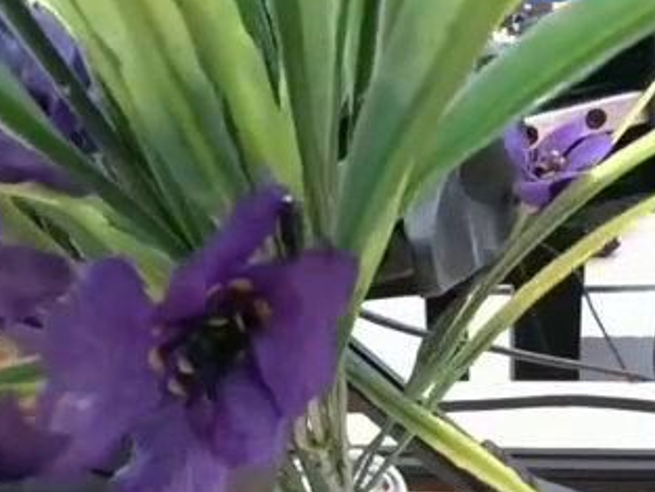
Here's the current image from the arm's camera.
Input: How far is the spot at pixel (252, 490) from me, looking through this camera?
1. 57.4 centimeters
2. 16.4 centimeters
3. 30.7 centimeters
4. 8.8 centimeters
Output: 4.
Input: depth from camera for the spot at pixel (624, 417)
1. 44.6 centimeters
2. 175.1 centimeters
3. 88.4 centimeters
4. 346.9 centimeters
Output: 1.
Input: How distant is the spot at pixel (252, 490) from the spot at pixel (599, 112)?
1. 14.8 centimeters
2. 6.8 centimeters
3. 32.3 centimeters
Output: 1.
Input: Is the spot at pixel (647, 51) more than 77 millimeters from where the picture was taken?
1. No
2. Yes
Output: 2.
